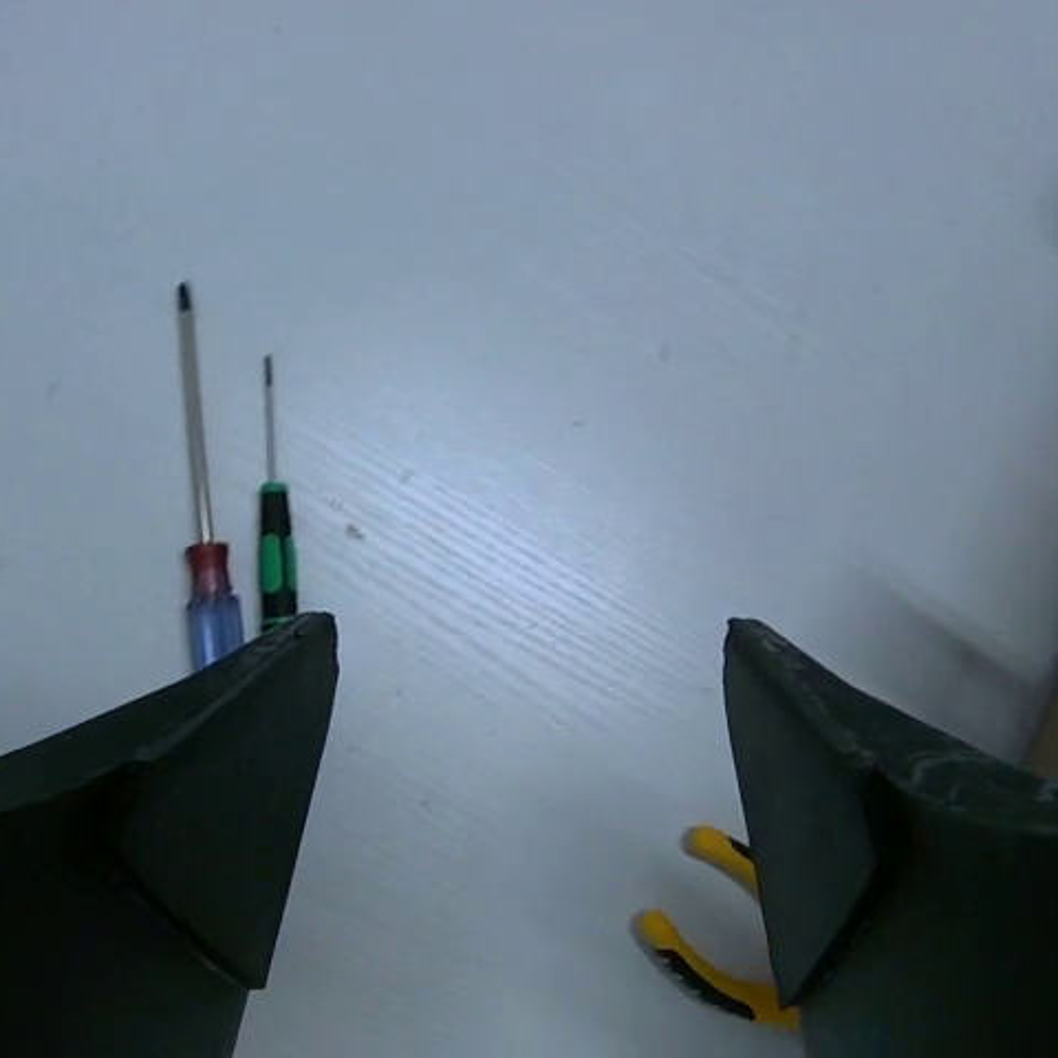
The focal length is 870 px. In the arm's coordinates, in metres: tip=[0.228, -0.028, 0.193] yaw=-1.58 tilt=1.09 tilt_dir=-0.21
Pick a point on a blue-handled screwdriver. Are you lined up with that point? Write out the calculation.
Blue-handled screwdriver: pixel (201, 530)
Spot straight below the gripper: (373, 660)
Error right in the image ≈ -0.062 m
Error up in the image ≈ 0.045 m
Image right, in the arm's axes = (cos(yaw), sin(yaw)) = (cos(-1.58), sin(-1.58)) = (-0.009, -1.000)
Image up, in the arm's axes = (-sin(yaw), cos(yaw)) = (1.000, -0.009)
Move = error right * image right + error up * image up = -0.062 * (-0.009, -1.000) + 0.045 * (1.000, -0.009) = (0.046, 0.062) m
Goal = tip + move = (0.228, -0.028) + (0.046, 0.062) = (0.274, 0.034) m
Length of the move = sqrt(0.046^2 + 0.062^2) = 0.077 m
Lined up (within 0.02 m)? 0.077 >= 0.02, so no
